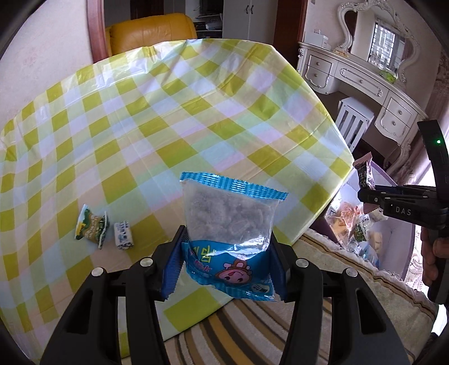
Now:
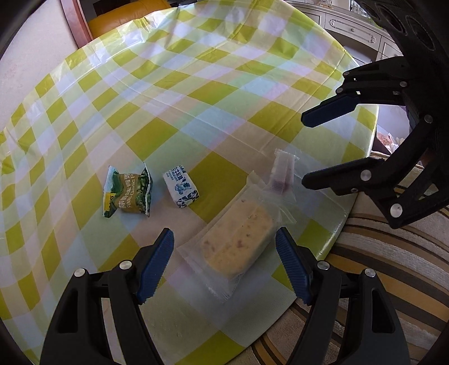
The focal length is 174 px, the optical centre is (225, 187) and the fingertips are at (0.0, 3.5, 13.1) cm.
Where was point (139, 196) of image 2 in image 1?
[97, 235]
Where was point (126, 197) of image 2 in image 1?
[90, 232]
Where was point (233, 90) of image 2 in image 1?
[193, 154]
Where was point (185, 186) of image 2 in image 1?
[124, 238]
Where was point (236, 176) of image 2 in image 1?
[160, 239]
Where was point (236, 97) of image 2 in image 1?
[192, 162]
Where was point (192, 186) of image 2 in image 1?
[128, 238]
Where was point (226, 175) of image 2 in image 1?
[155, 236]
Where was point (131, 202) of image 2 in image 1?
[91, 237]
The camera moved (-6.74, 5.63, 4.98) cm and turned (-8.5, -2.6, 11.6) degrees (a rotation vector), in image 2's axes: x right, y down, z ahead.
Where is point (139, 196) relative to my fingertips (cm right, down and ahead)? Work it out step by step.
Same point in image 1: (97, 235)
Lens distortion: too large to triangulate
Depth by eye ≈ 13.1 cm
Right of the camera ≈ -7.1 cm
Down from the camera ≈ 0.8 cm
From the fingertips = (right, down, depth) - fingertips = (-7.1, 0.8, 13.1) - (0.0, 3.5, 13.1) = (-7.1, -2.7, 0.0) cm
Would the fingertips close on that exact spot? no
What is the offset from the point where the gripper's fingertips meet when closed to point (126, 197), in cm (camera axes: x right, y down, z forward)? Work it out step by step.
Same point in image 1: (90, 232)
Lens distortion: too large to triangulate
Depth by eye ≈ 13.2 cm
Right of the camera ≈ -8.5 cm
Down from the camera ≈ 0.9 cm
From the fingertips = (right, down, depth) - fingertips = (-8.5, 0.9, 13.2) - (0.0, 3.5, 13.1) = (-8.5, -2.6, 0.1) cm
Would the fingertips close on that exact spot? no
